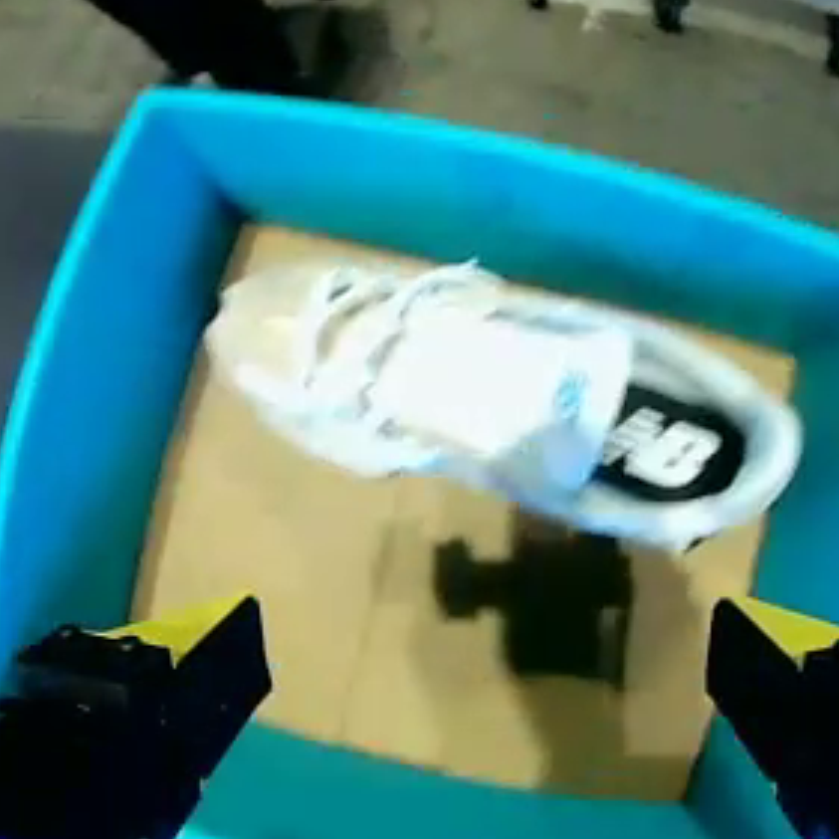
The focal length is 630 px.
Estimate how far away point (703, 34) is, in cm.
133.7
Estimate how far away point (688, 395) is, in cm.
30.3
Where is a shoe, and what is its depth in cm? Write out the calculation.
Location: (491, 386)
Opposite edges: (480, 487), (531, 288)
Size in the image = √((531 − 480)² + (487 − 288)²) = 205 px
Real size ≈ 8.3 cm
Distance from the camera = focal length × real size ÷ size in the image = 630 × 8.3 ÷ 205 = 25.5 cm
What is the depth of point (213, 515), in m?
0.33
